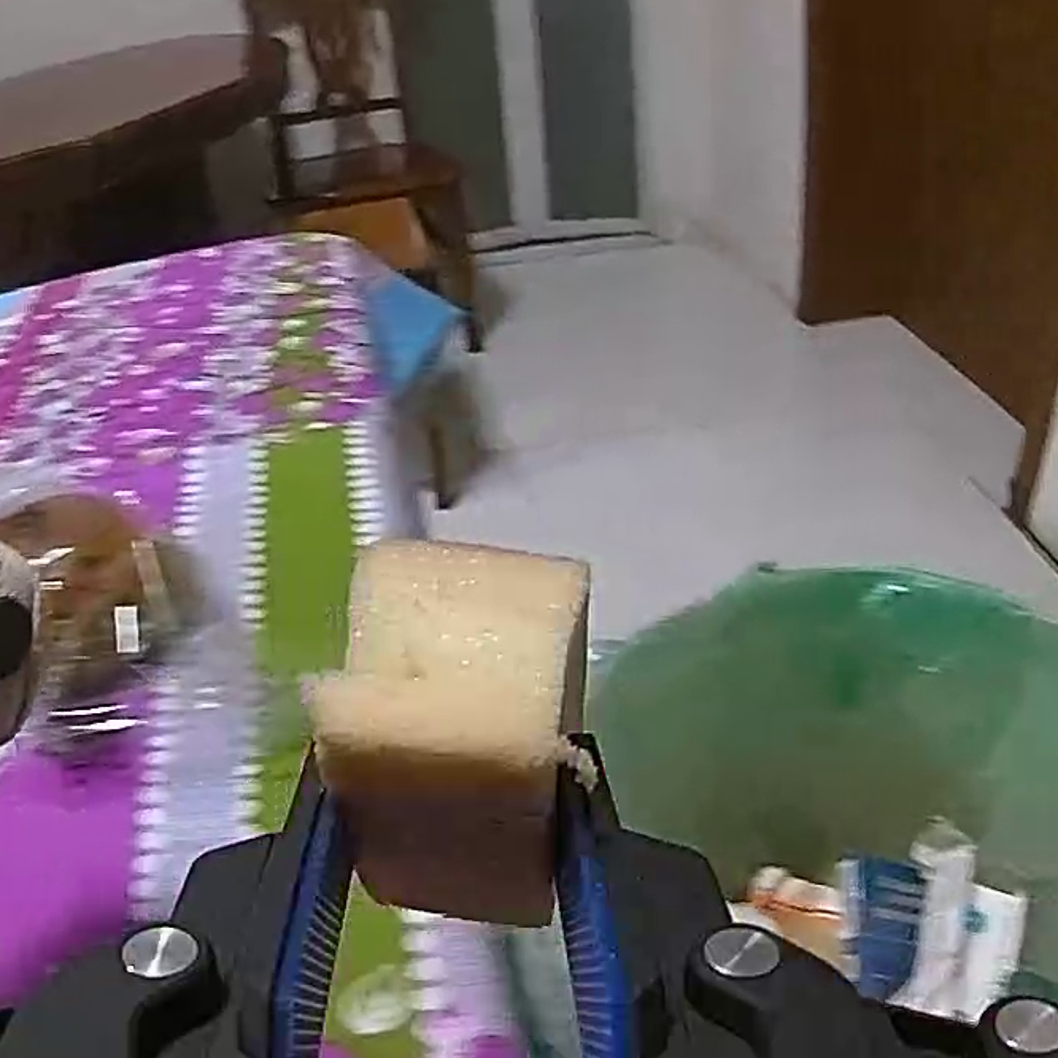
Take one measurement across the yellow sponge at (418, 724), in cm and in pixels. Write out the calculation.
Physical span ≈ 2.8 cm
Edge pixels: (311, 709), (570, 747)
Apparent span = √((570 - 311)² + (747 - 709)²) = 262 px
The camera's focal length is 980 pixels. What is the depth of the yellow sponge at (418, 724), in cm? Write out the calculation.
Distance = focal length · physical span / apparent span = 980 · 2.8 / 262 = 10.5 cm
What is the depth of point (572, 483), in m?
1.730
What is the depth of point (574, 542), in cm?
159.1
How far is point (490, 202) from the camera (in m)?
2.627
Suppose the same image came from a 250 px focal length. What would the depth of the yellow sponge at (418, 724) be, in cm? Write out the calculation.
Distance = focal length · physical span / apparent span = 250 · 2.8 / 262 = 2.7 cm
